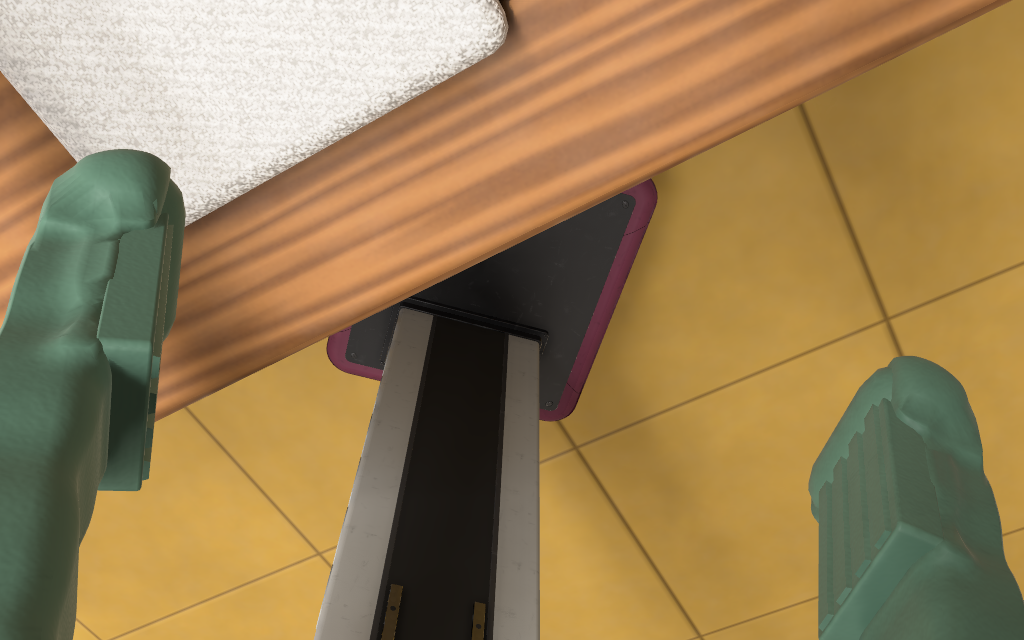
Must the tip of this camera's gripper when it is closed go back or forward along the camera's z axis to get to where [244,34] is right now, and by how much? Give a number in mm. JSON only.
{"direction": "forward", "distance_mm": 369}

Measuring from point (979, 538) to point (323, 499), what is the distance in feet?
5.753

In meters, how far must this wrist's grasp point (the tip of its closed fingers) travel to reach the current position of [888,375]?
0.054

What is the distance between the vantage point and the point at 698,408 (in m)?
1.637

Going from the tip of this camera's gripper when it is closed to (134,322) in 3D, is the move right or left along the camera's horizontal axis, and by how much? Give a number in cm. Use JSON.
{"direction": "left", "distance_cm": 4.2}

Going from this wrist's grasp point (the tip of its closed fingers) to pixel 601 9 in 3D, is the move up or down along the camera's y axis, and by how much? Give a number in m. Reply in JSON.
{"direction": "up", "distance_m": 0.186}

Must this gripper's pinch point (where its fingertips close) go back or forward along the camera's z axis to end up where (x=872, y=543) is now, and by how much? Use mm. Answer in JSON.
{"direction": "back", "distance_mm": 27}

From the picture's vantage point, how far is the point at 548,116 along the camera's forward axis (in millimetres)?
561

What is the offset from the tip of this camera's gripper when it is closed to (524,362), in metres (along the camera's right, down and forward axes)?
(0.015, 0.055, 1.073)

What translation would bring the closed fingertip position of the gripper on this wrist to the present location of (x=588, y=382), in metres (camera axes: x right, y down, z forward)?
(0.137, 0.111, 1.478)

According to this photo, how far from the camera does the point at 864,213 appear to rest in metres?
1.430

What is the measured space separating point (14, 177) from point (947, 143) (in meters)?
1.278

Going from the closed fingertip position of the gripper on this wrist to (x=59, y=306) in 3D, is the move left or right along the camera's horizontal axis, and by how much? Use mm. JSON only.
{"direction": "left", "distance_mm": 51}

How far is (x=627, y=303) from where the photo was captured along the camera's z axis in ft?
5.008

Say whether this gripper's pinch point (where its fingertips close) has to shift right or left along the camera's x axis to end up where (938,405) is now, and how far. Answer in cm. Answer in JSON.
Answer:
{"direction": "right", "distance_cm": 5.8}

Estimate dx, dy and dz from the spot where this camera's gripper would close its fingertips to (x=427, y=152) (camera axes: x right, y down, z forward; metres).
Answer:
(-0.056, -0.111, 0.440)

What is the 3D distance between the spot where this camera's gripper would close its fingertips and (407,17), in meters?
0.405

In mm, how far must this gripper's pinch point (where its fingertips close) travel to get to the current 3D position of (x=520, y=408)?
988

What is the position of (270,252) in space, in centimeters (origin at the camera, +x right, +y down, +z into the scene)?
(-16.7, -4.7, 61.6)

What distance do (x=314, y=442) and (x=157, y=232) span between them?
1.643 meters
